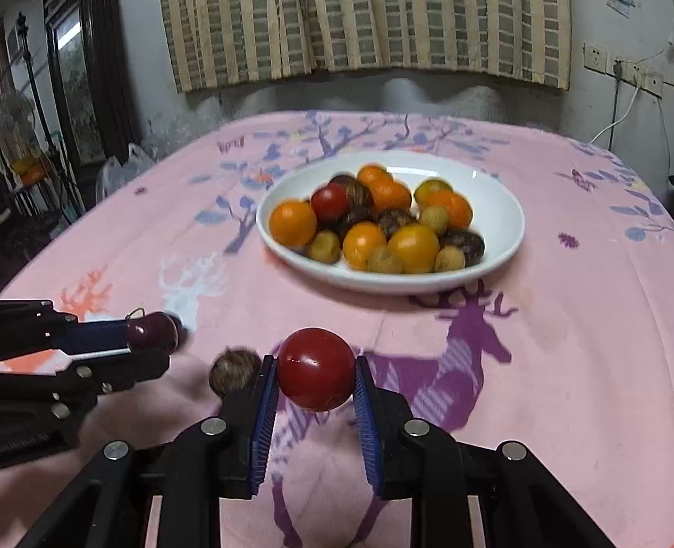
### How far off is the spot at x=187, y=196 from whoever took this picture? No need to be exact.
42 cm

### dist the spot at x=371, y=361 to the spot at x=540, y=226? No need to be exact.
25 cm

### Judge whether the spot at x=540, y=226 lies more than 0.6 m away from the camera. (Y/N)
N

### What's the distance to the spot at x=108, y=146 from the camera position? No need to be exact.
123 cm

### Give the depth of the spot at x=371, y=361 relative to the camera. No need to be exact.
20 cm

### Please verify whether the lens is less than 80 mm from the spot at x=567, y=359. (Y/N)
N

